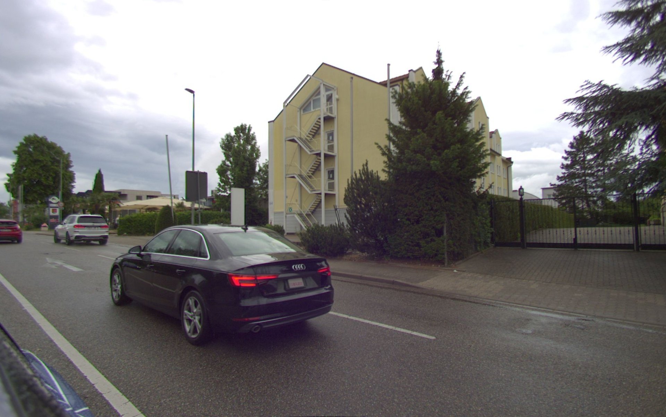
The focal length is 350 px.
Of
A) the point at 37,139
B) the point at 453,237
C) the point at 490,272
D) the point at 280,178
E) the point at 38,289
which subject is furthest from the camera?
the point at 37,139

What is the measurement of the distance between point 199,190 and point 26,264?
27.4 ft

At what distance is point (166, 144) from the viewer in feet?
77.3

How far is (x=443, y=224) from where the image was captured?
1013cm

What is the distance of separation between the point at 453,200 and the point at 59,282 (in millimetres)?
10525

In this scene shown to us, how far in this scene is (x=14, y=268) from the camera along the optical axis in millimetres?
10712

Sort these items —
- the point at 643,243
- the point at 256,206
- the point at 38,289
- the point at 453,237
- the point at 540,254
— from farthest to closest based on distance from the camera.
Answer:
the point at 256,206
the point at 643,243
the point at 540,254
the point at 453,237
the point at 38,289

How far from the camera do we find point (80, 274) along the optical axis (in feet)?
31.7

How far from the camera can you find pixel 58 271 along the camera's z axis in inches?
399

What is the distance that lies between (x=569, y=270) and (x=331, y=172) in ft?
75.4

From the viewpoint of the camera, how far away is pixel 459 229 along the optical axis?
34.3 ft

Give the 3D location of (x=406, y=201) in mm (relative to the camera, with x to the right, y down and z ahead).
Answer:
(2458, -189, 10826)

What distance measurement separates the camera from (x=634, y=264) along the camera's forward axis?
9.48 m

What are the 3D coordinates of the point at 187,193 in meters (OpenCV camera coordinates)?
(-7.48, -0.69, 18.41)

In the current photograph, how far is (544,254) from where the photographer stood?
39.3 feet

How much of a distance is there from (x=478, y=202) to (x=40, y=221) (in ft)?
200

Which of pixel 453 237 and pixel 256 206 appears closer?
pixel 453 237

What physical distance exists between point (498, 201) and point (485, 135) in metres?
4.80

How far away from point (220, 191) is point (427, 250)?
3103 centimetres

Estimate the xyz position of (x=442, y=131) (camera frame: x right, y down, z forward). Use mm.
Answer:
(3294, -2125, 9941)

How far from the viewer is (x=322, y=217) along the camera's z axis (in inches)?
1177

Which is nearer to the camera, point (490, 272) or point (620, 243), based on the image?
point (490, 272)

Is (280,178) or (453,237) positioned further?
(280,178)
